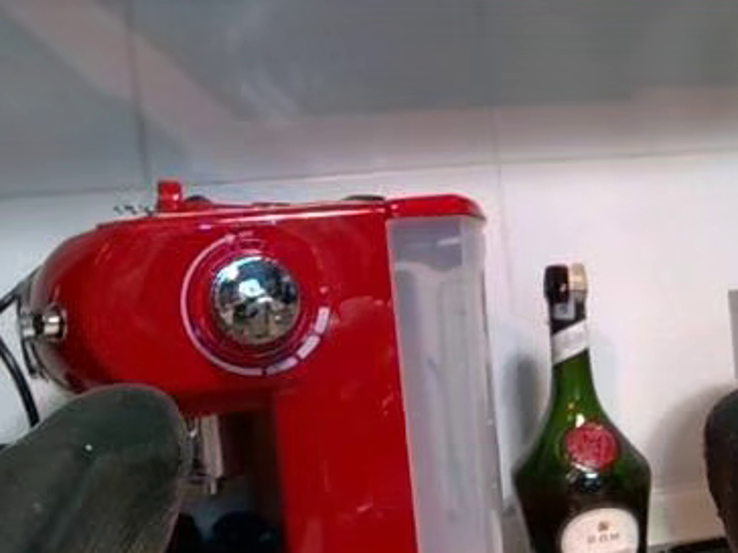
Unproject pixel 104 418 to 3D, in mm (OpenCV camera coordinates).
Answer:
(-26, 14, 81)

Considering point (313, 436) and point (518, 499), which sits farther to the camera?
point (518, 499)

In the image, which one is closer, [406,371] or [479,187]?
[406,371]

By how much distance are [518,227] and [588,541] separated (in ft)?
0.813

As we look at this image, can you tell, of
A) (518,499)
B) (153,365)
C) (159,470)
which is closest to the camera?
(159,470)

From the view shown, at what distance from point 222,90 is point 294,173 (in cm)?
7.8

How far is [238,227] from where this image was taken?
40.6 cm

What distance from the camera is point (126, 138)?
59.6cm

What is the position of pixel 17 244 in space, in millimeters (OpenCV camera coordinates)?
(-241, -21, 572)

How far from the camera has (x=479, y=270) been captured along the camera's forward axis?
0.456 metres

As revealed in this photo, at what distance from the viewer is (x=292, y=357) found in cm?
40.4

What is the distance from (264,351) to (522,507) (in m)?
0.270

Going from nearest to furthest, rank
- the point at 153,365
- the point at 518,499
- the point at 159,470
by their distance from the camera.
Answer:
the point at 159,470 → the point at 153,365 → the point at 518,499

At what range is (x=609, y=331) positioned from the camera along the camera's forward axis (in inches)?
26.24

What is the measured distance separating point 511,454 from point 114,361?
0.344 meters

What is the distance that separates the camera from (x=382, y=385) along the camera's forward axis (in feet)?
1.361

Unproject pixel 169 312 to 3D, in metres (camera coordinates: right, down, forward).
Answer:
(-0.096, 0.018, 0.399)

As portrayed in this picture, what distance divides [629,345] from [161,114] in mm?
405

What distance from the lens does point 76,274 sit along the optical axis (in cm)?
41.0

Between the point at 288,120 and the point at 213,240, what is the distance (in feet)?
0.787

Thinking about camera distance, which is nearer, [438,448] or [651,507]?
[438,448]

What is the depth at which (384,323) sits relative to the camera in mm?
416

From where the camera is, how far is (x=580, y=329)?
582 millimetres
